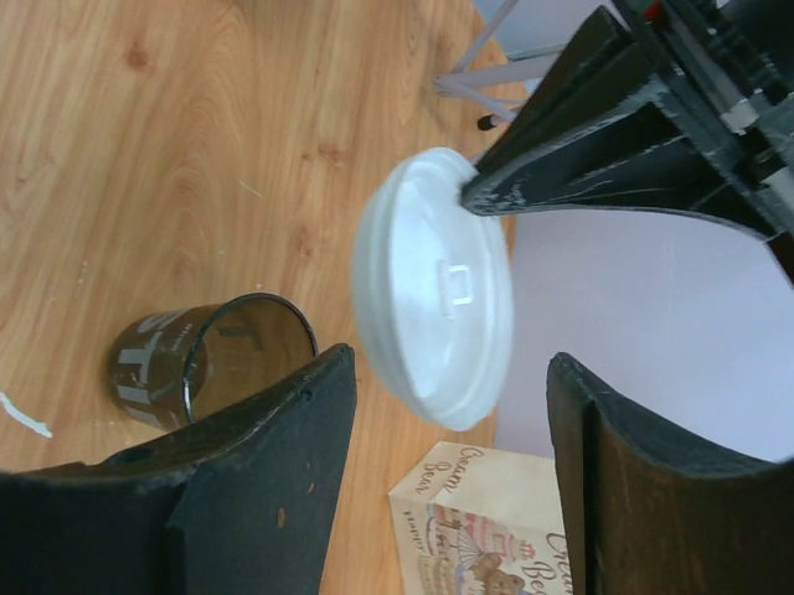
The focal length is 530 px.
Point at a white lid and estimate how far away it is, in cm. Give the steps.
Position in the image: (431, 257)
Opposite edges: (418, 155), (445, 425)
Size in the image = √((445 − 418)² + (425 − 155)²) = 271 px
Real size ≈ 8.6 cm
Distance from the camera = focal length × real size ÷ size in the image = 530 × 8.6 ÷ 271 = 16.8 cm
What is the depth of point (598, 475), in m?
0.09
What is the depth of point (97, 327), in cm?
29.4
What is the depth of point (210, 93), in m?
0.36
